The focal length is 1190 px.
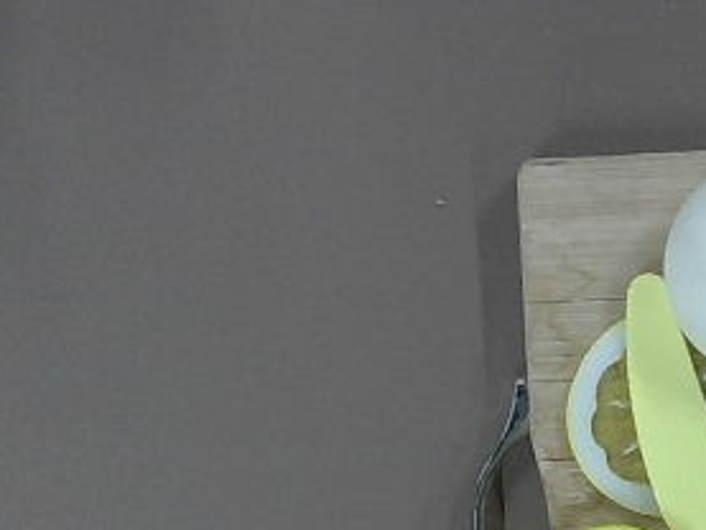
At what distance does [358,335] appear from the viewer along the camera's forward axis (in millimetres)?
352

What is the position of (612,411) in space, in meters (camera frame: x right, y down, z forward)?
(0.072, 0.041, 0.322)

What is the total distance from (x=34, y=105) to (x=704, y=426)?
21.7 cm

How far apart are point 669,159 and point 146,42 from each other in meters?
0.158

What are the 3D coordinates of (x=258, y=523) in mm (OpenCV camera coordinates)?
(-28, 77, 354)

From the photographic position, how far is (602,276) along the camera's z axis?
32.8 centimetres

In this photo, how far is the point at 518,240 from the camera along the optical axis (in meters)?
0.347

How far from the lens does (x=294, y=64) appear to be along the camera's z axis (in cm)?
35.7

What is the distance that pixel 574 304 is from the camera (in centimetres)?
32.9

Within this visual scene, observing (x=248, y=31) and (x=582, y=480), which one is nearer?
(x=582, y=480)

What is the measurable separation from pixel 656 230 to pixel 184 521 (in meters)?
0.163

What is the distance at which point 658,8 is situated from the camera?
34.4 centimetres

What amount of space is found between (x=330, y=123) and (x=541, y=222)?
7.1cm

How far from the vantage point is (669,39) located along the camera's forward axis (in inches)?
13.53

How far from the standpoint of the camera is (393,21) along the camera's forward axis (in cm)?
35.4

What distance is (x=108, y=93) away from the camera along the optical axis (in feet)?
1.195

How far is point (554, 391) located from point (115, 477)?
5.25 inches

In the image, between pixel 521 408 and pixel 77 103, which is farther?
pixel 77 103

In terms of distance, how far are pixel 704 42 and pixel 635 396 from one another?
0.108m

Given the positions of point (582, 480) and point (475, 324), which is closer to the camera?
point (582, 480)

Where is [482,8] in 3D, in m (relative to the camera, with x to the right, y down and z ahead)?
(0.038, -0.075, 0.351)
